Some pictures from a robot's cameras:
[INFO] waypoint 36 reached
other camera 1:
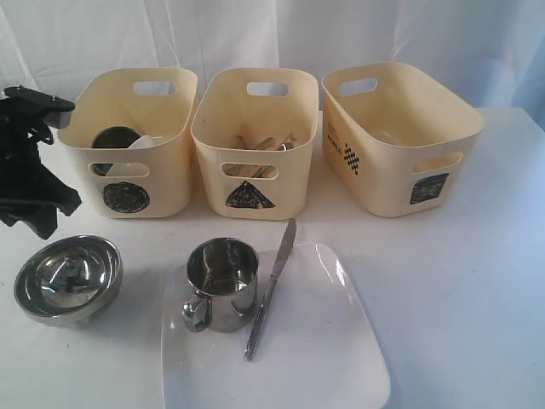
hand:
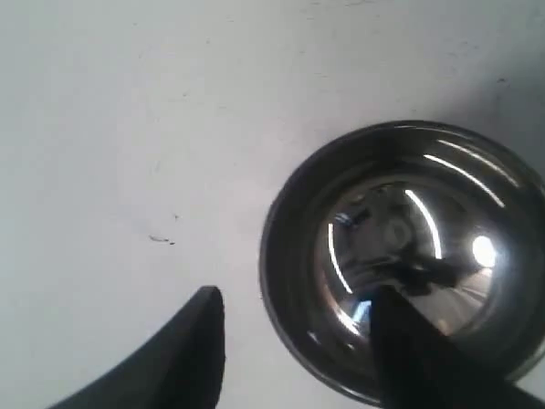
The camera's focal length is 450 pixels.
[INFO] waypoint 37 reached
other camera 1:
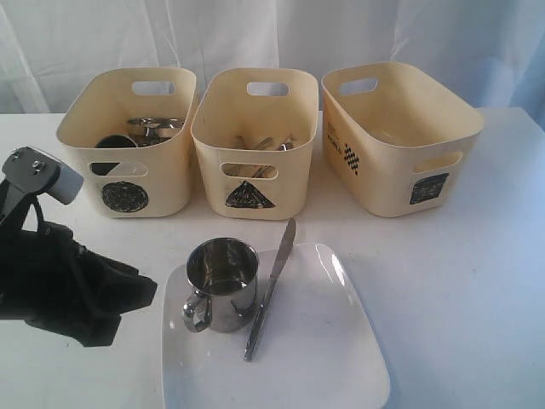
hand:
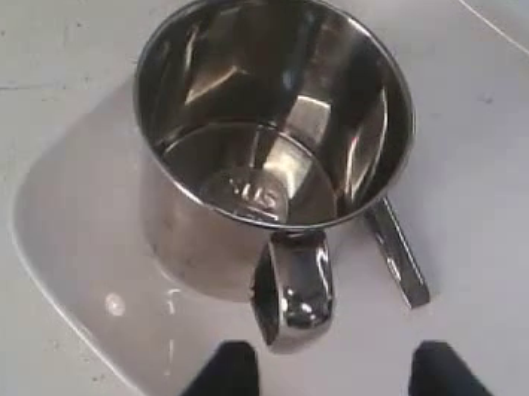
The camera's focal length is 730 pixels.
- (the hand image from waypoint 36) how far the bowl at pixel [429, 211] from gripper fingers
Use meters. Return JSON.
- {"value_m": 0.091}
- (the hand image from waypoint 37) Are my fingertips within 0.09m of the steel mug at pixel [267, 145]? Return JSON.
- {"value": false}
